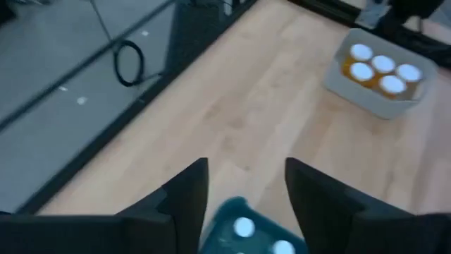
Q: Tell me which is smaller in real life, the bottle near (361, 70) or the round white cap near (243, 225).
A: round white cap
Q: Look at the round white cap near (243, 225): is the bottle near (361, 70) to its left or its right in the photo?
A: right
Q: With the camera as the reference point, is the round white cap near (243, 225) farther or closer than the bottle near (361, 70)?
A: closer
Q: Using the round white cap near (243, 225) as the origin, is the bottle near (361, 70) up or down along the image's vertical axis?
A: up
